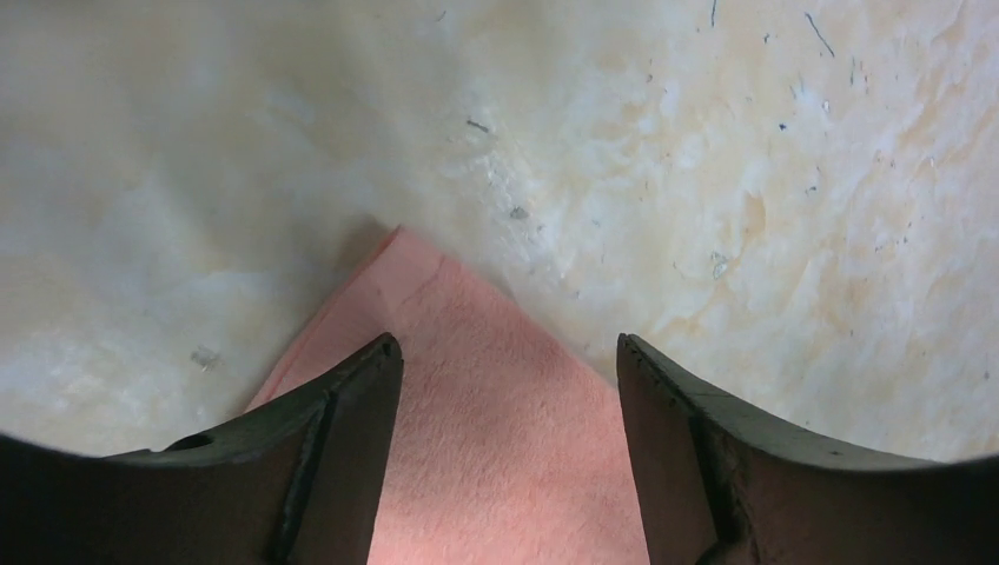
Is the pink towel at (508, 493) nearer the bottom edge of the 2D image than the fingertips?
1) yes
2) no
1
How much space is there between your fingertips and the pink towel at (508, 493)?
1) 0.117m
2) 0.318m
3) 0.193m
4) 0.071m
4
